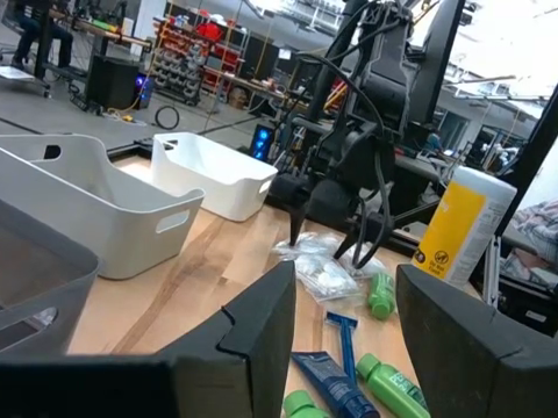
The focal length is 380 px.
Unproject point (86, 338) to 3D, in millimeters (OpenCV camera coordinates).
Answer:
(-160, 109, 328)

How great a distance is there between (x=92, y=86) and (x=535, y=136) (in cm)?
372.4

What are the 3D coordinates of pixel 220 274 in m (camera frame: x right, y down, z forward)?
(-0.073, 0.083, 0.485)

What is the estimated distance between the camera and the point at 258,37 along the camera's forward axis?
4082mm

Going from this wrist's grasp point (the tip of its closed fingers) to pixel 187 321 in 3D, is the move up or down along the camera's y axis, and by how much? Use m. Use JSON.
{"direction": "down", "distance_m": 0.092}

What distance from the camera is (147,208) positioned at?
0.526m

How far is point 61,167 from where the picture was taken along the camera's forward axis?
503mm

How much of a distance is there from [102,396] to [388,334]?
47.5 cm

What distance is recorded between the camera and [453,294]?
0.080 meters

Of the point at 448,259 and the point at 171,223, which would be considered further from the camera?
the point at 448,259

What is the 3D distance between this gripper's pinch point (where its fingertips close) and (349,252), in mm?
531

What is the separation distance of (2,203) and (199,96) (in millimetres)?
4165

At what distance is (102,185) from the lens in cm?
55.1

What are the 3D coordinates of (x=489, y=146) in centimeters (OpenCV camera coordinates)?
(228.3, -67.4, 387.5)

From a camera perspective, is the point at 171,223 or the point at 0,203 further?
the point at 171,223

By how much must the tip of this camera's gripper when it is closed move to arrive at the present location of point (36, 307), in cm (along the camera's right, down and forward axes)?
(-16.4, 3.8, 12.7)

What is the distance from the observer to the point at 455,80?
3.987 m

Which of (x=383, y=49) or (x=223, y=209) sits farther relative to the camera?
(x=223, y=209)

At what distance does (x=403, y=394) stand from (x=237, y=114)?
419.3cm

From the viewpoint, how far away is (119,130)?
3468 millimetres

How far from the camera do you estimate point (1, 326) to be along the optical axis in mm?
219

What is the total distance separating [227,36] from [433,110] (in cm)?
342.1

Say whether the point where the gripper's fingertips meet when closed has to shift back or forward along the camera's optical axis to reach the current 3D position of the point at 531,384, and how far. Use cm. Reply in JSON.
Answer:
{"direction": "back", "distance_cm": 6.0}

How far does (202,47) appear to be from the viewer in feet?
13.404

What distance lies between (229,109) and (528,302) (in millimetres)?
3915

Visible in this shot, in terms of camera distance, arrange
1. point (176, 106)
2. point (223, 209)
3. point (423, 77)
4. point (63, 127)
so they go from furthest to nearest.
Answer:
point (176, 106) > point (63, 127) > point (423, 77) > point (223, 209)

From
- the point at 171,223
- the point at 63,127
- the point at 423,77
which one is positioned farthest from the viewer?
the point at 63,127
